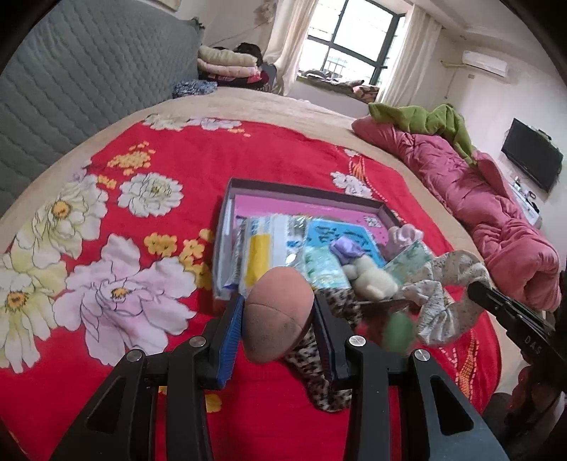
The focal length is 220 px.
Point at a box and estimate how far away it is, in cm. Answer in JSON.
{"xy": [247, 197], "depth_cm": 34.9}
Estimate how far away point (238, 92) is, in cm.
117.5
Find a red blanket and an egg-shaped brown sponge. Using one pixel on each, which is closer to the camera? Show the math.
Red blanket: at (107, 272), depth: about 18.6 cm
Egg-shaped brown sponge: at (276, 317), depth: about 10.2 cm
Compare the depths: 10.2 < 18.6
Closer: egg-shaped brown sponge
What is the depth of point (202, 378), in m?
0.063
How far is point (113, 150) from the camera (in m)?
0.330
